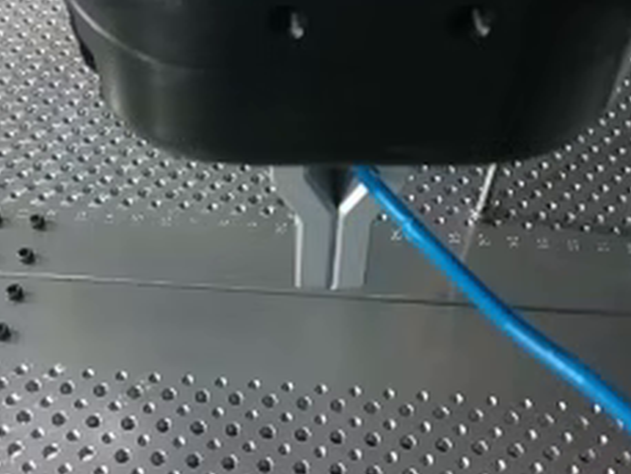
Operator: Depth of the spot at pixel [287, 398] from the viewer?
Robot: about 19.4 inches
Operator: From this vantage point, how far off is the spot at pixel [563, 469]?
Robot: about 18.7 inches
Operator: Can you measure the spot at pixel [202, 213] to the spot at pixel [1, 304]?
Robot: about 5.8 inches
